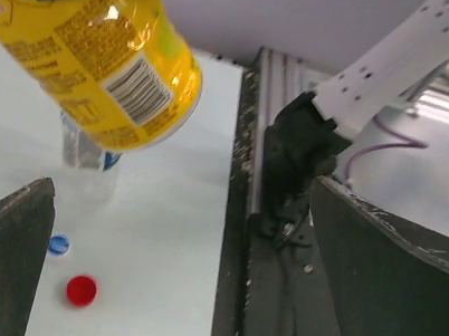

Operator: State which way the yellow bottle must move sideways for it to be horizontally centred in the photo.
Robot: Right
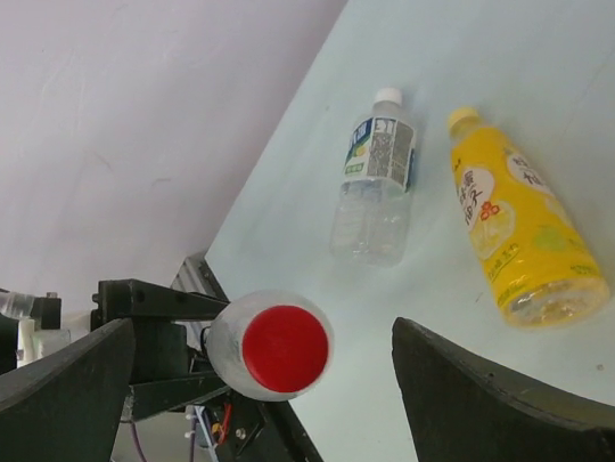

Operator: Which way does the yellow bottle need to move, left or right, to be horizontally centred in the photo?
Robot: Left
